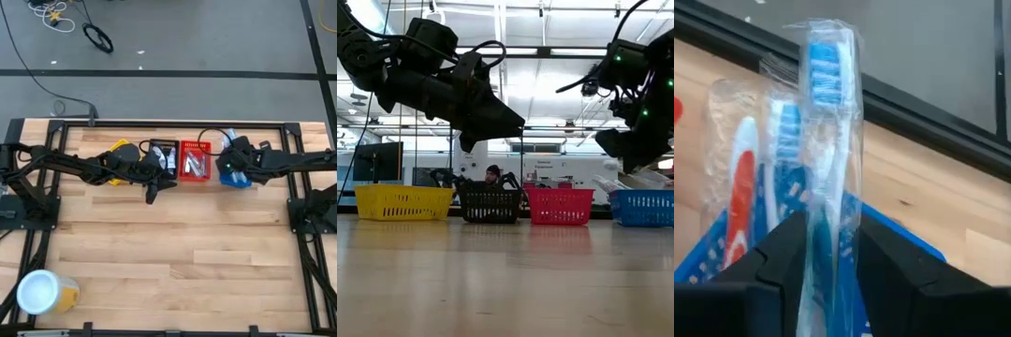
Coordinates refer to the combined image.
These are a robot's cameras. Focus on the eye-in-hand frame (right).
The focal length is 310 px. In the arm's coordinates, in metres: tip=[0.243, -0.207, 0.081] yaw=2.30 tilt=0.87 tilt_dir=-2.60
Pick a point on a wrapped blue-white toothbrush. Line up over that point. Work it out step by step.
Wrapped blue-white toothbrush: at (829, 111)
Spot straight below the gripper: (835, 223)
Gap right in the picture ~ -0.006 m
Gap up in the picture ~ 0.036 m
Picture right, in the arm's axes = (cos(yaw), sin(yaw)) = (cos(2.30), sin(2.30)) = (-0.666, 0.746)
Picture up, in the arm's axes = (-sin(yaw), cos(yaw)) = (-0.746, -0.666)
Move = gap right * picture right + gap up * picture up = -0.006 * (-0.666, 0.746) + 0.036 * (-0.746, -0.666) = (-0.023, -0.028) m
New position = tip + move = (0.243, -0.207) + (-0.023, -0.028) = (0.220, -0.235) m
Distance to move = sqrt((-0.023)**2 + (-0.028)**2) = 0.036 m
Lined up already (within 0.02 m)? 0.036 >= 0.02, so no
